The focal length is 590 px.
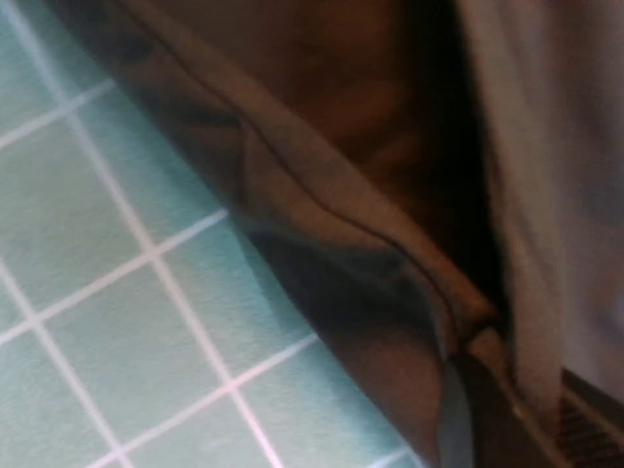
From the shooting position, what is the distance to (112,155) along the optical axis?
16.7 centimetres

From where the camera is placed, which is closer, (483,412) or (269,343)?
(483,412)

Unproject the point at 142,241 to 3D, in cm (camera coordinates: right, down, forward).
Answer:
(-5.0, 0.2, 17.1)

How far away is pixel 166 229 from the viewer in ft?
0.563

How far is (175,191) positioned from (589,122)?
0.416 feet

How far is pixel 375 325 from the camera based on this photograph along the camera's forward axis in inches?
6.58

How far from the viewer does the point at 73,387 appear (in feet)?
0.566

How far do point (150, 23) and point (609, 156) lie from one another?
142 mm

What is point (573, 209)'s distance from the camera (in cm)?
18.8

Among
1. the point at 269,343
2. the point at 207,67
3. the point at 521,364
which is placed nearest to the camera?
the point at 521,364

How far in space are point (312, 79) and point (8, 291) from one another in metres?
0.107

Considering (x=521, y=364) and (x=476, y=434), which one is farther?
(x=521, y=364)

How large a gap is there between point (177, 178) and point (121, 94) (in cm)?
2.8

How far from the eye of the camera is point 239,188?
16.0 centimetres

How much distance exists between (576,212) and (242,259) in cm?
10.4

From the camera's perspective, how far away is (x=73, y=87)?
0.164 metres

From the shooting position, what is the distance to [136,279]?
0.172 meters

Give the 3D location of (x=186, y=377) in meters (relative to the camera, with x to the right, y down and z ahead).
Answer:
(-0.038, 0.044, 0.177)

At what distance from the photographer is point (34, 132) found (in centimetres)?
16.3

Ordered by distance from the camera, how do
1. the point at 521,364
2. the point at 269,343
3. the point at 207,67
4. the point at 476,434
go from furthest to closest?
the point at 269,343 → the point at 207,67 → the point at 521,364 → the point at 476,434

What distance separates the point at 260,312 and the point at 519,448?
10.6 cm

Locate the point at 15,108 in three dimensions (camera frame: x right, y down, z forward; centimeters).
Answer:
(-8.2, -3.5, 16.2)

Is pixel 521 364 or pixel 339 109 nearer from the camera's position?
pixel 521 364
